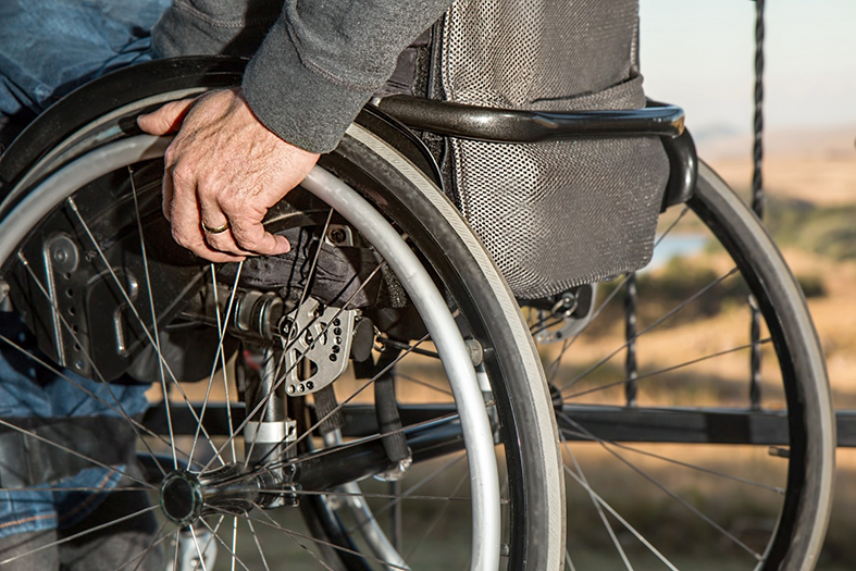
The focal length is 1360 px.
What distance is the wheel spoke seen at (x=153, y=322) from the camera at?

0.942 meters

